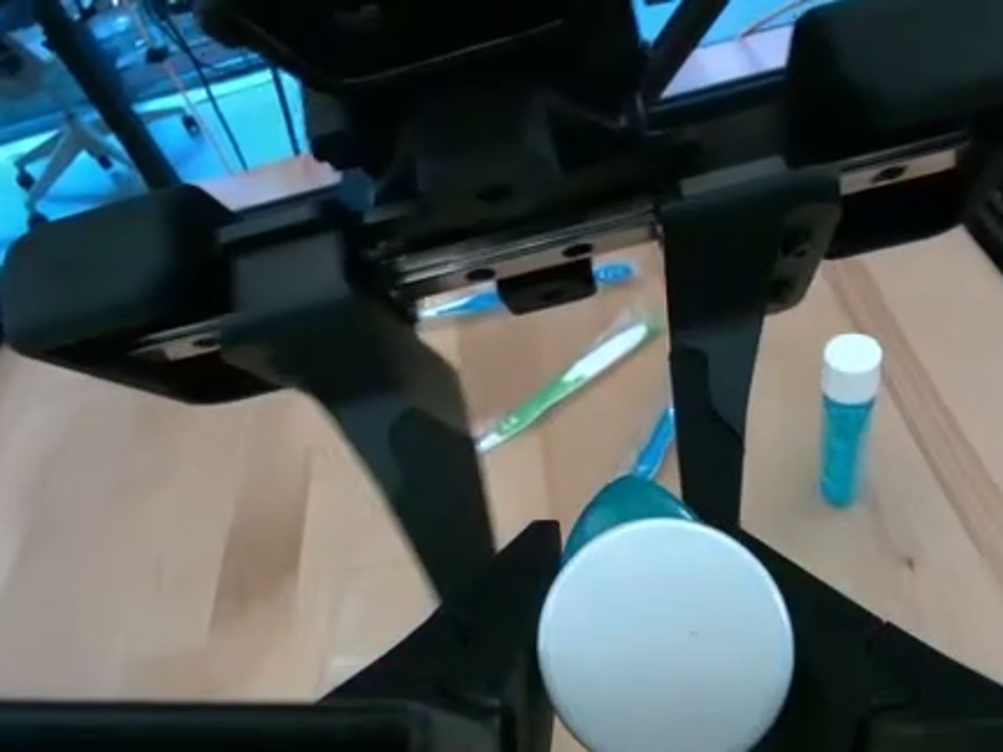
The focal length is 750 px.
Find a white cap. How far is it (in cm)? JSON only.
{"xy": [665, 625], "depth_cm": 6.8}
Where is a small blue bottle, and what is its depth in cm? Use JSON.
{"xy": [850, 351], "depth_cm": 30.5}
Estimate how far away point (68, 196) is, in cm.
267.2
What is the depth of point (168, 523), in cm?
44.8
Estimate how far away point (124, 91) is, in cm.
200.2
